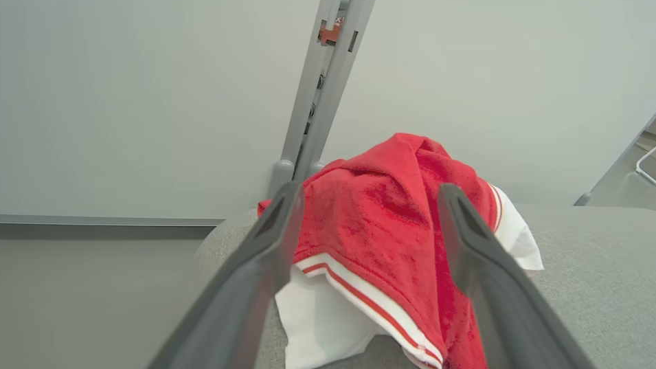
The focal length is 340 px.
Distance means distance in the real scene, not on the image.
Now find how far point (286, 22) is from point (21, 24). approx. 33 centimeters
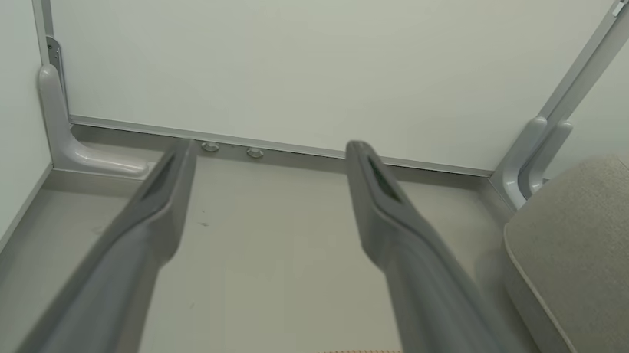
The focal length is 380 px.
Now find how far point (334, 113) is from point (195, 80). approx. 28 centimeters
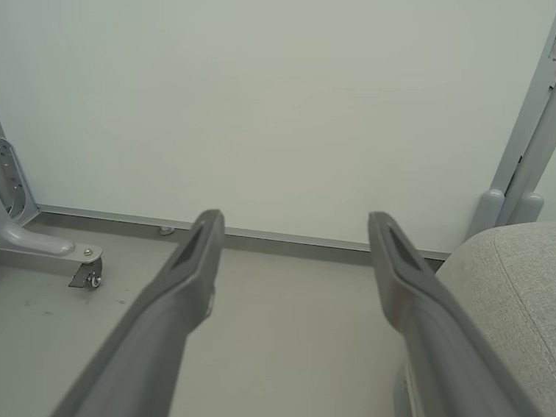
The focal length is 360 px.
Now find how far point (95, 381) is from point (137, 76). approx. 65 centimeters
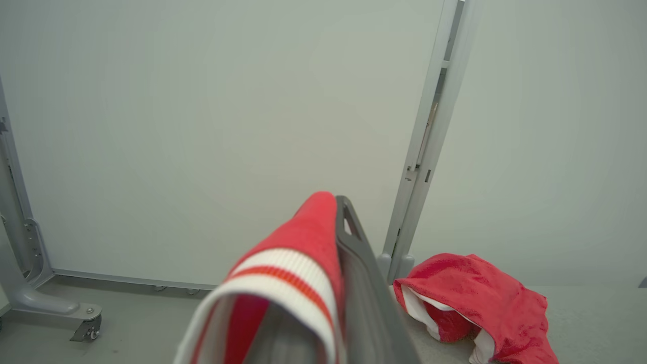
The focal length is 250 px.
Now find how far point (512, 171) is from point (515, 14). approx. 37 centimeters
